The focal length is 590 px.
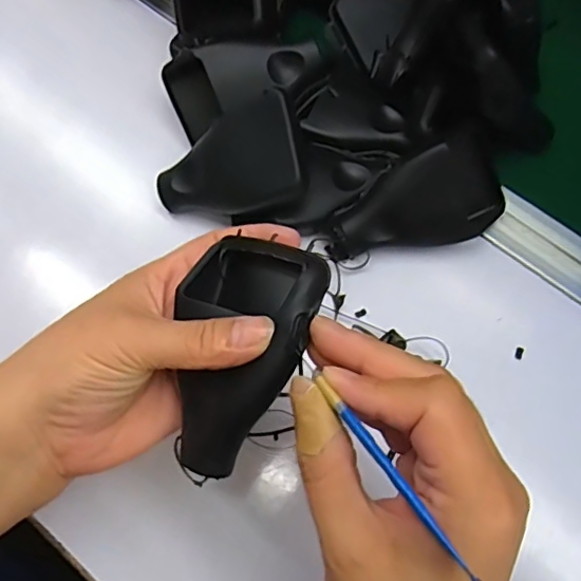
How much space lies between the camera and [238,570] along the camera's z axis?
0.32m

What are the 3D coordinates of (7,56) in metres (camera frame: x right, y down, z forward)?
(-0.248, -0.205, 0.520)

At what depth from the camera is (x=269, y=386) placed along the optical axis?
243mm

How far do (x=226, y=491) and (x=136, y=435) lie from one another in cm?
8.8

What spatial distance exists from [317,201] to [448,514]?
0.23 metres

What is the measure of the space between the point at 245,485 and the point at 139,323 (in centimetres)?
13.4

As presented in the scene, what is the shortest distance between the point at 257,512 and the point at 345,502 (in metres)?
0.13

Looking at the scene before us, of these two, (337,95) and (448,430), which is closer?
(448,430)

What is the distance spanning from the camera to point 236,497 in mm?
329

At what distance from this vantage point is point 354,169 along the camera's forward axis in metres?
0.37

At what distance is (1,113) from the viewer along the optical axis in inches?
21.97

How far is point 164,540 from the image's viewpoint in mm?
321

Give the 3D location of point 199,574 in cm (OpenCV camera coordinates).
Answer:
(-4.9, 15.1, 31.6)

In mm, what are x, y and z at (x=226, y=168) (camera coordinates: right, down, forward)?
(-38, -73, 354)

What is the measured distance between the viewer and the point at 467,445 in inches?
7.48

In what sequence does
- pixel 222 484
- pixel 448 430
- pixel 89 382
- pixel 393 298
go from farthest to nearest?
pixel 393 298 > pixel 222 484 > pixel 89 382 > pixel 448 430

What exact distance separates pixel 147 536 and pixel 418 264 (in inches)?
8.82

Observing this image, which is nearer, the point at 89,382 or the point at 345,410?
the point at 345,410

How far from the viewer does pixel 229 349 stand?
24.4cm

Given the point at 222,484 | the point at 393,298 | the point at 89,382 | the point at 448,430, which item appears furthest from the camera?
the point at 393,298

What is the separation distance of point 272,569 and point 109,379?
149 mm

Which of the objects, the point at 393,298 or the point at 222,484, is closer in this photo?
the point at 222,484

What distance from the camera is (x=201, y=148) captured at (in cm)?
36.5
